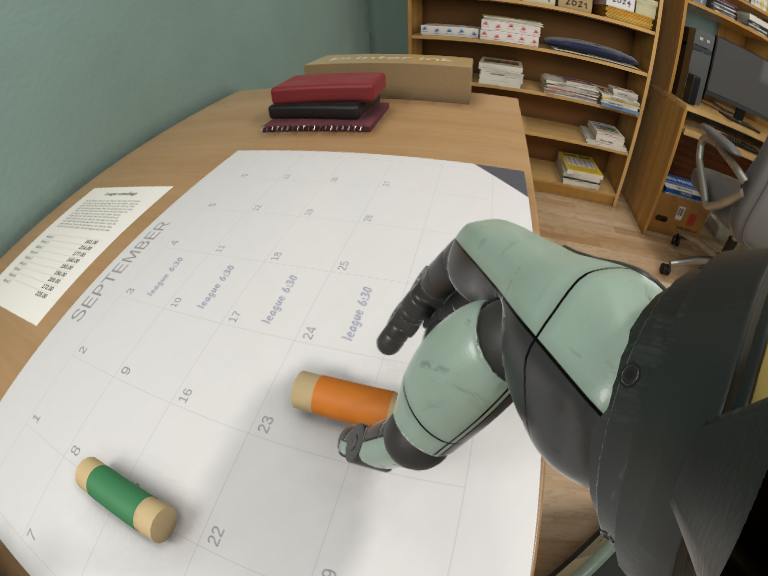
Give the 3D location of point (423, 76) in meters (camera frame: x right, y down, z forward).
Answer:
(0.080, -0.431, 0.678)

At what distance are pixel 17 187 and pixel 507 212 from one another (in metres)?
0.757

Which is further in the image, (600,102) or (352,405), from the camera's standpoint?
(600,102)

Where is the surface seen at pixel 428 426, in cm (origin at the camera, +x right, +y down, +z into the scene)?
(1.2, 3.8, 9.7)

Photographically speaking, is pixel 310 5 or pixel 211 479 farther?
pixel 310 5

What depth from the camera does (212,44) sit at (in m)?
0.780

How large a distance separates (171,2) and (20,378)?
851 mm

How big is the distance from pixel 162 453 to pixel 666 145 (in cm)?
207.0

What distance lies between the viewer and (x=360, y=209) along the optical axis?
15.14 inches

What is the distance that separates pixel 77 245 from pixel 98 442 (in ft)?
1.067

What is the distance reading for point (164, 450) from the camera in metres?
0.194

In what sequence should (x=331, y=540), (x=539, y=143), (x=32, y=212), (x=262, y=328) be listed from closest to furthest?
(x=331, y=540)
(x=262, y=328)
(x=32, y=212)
(x=539, y=143)

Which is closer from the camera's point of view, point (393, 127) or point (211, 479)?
point (211, 479)

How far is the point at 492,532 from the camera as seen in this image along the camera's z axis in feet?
0.526

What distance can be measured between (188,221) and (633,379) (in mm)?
439

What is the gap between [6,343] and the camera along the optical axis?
0.841 ft

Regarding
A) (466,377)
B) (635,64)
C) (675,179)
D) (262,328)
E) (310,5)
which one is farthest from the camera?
(675,179)

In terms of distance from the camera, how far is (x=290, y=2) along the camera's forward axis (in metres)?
1.045

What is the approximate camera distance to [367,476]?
18.8 cm

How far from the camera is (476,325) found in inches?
3.52

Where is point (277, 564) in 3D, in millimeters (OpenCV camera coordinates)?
(-54, 141, 150)

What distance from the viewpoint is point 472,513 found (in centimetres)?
16.9

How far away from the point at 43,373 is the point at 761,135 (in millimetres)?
2458
